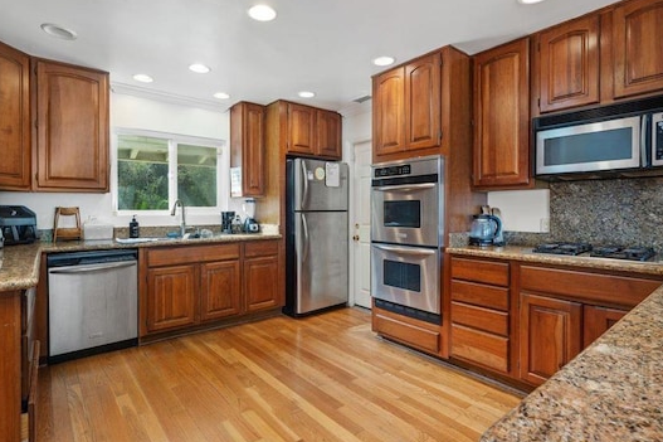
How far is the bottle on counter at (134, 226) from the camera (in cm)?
377.3
